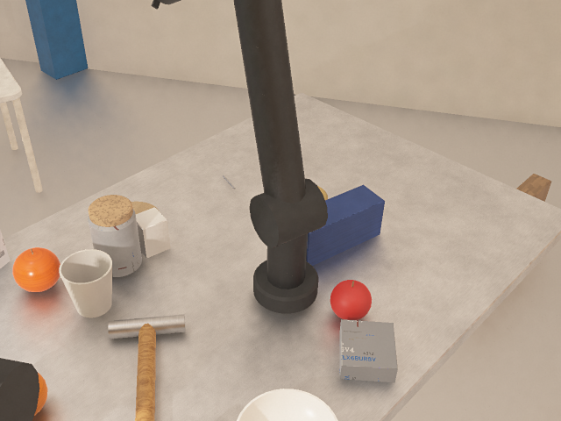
Depth of the block near (346, 224) from the viewer in millimeters?
1084 mm.
Depth of point (467, 165) from the viewer in millimeters?
2918 mm.
Depth of the cup near (87, 270) from the viewer in millimeters?
1003 mm.
Depth of point (291, 262) from the viewer in millimeters?
963 mm.
Depth of point (408, 189) from the viewer in millimeters?
1271 mm.
Depth of the box near (367, 351) from the viewer in millimeters?
909 mm.
